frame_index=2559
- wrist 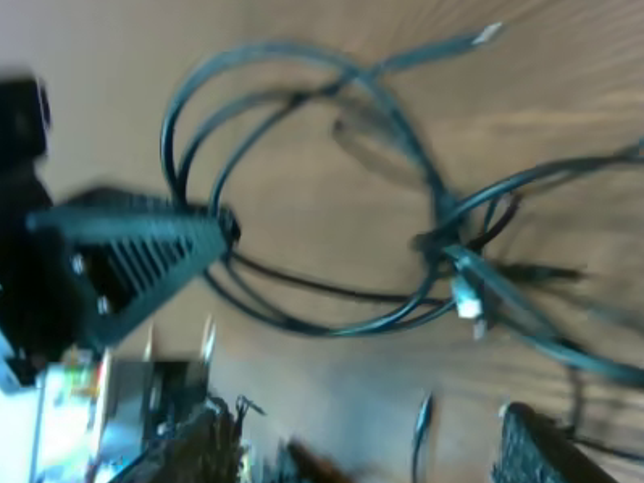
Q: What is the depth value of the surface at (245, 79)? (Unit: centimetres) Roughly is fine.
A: 99cm.
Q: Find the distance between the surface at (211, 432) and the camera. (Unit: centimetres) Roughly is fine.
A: 8cm.
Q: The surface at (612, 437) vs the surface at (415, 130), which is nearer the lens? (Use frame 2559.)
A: The surface at (612, 437).
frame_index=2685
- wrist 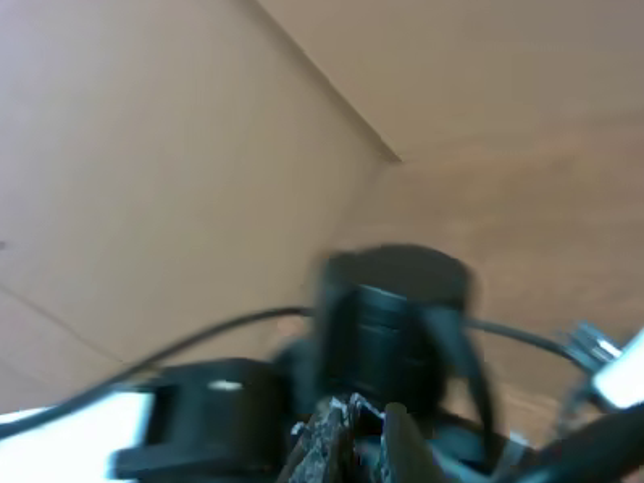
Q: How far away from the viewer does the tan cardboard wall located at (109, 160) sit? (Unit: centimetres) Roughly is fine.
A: 89cm.
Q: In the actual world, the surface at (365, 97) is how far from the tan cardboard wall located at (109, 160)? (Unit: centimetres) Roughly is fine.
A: 45cm.
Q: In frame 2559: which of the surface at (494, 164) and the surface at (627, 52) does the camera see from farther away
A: The surface at (494, 164).
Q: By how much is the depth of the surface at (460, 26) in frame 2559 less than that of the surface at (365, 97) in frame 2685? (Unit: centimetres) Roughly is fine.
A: 52cm.
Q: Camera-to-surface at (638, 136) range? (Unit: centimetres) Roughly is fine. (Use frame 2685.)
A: 57cm.
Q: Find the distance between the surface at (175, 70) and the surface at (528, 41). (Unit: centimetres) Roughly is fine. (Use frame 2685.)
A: 60cm.
